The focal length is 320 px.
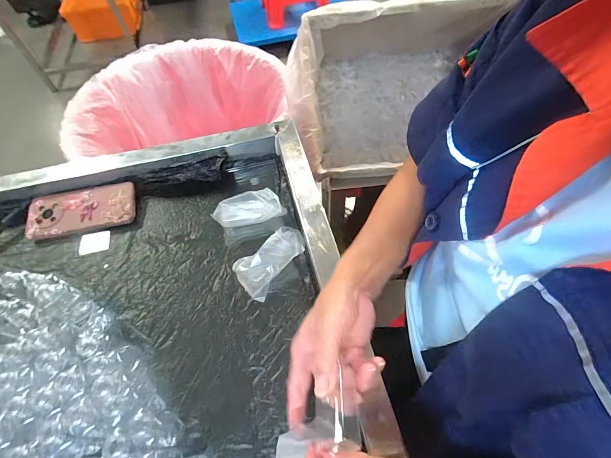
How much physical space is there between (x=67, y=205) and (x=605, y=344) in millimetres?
661

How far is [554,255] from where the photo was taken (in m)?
0.20

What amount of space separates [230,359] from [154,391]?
93 mm

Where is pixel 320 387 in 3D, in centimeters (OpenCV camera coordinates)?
(1.3, 13.1, 26.5)

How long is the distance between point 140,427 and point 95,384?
2.90 inches

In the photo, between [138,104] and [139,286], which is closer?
[139,286]

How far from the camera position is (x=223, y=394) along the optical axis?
0.38m

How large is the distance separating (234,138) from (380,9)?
427 mm

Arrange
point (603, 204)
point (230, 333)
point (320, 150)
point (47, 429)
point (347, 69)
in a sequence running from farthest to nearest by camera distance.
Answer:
point (347, 69) > point (320, 150) > point (230, 333) > point (47, 429) > point (603, 204)

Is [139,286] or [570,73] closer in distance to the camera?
[570,73]

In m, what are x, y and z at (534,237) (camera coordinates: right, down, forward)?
(0.148, 0.006, 0.206)

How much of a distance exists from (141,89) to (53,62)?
1.48m

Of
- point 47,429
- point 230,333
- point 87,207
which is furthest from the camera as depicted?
point 87,207

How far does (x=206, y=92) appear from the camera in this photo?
980mm

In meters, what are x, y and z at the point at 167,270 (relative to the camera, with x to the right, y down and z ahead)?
(-0.205, 0.062, 0.477)

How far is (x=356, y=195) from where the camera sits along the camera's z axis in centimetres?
76.7

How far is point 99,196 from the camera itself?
0.53 m

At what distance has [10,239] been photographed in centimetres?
52.2

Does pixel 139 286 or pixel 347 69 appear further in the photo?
pixel 347 69

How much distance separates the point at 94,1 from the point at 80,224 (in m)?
2.38

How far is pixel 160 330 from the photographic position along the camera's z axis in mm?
429

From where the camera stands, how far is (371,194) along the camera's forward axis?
2.501 feet

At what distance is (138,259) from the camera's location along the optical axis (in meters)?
0.49
